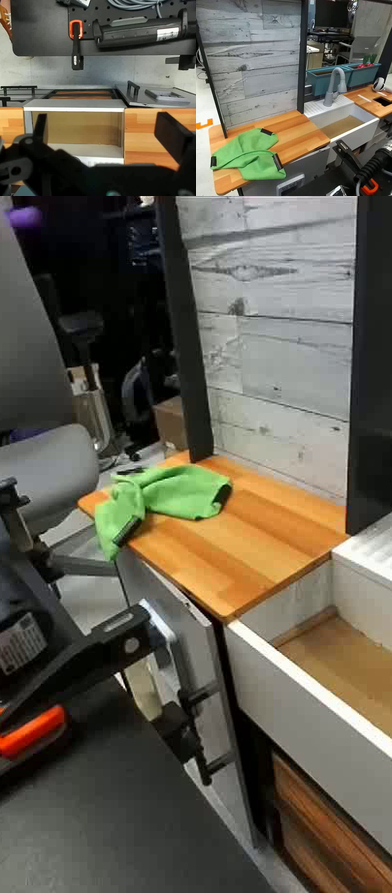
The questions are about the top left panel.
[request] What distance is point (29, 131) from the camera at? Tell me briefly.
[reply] About 70.7cm from the camera.
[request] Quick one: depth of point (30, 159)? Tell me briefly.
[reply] Point (30, 159) sits about 10.0cm away.
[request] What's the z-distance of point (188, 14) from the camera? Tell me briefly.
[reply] About 46.7cm.
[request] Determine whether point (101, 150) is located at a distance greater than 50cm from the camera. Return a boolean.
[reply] true
